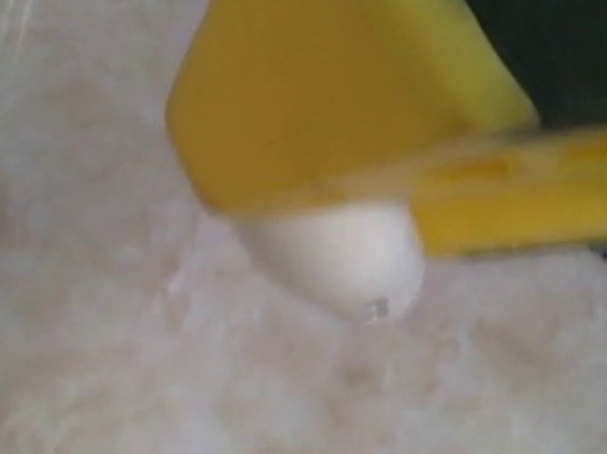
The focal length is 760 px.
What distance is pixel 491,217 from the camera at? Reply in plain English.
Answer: 14.3 cm, roughly.
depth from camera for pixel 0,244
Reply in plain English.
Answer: It's roughly 36.2 cm from the lens.
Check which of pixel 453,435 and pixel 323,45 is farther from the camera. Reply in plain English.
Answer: It would be pixel 453,435.
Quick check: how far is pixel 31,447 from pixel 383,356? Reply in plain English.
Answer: Somewhere around 19.8 cm.
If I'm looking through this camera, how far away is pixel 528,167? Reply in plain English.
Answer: Estimated at 8.1 cm.
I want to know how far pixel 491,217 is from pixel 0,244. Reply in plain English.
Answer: Roughly 28.5 cm.
